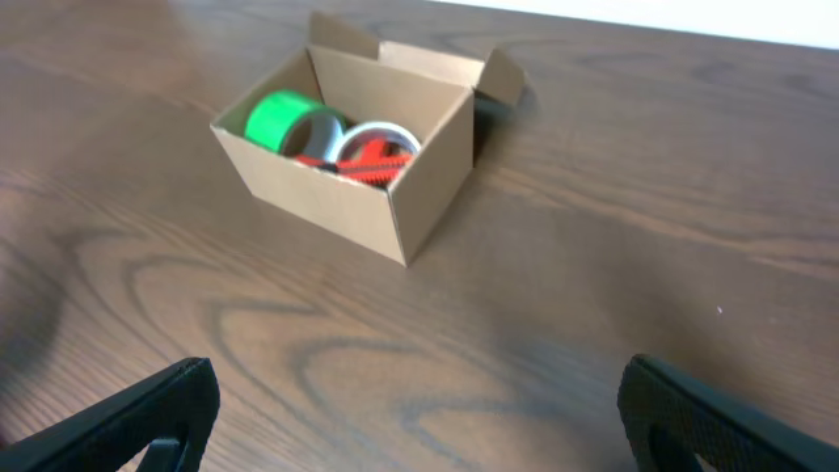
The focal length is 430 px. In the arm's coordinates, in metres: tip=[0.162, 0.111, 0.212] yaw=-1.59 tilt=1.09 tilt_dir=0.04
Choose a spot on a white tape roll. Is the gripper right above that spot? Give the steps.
White tape roll: at (374, 130)
Where the gripper would land: below the image
Error right in the image ~ -0.061 m
Error up in the image ~ 0.296 m
Image right, in the arm's axes = (cos(yaw), sin(yaw)) = (cos(-1.59), sin(-1.59)) = (-0.019, -1.000)
Image up, in the arm's axes = (-sin(yaw), cos(yaw)) = (1.000, -0.019)
Move = error right * image right + error up * image up = -0.061 * (-0.019, -1.000) + 0.296 * (1.000, -0.019) = (0.297, 0.055) m
New position = tip + move = (0.162, 0.111) + (0.297, 0.055) = (0.459, 0.166) m
Length of the move = sqrt(0.297**2 + 0.055**2) = 0.302 m
Lined up (within 0.02 m)? 0.302 >= 0.02, so no
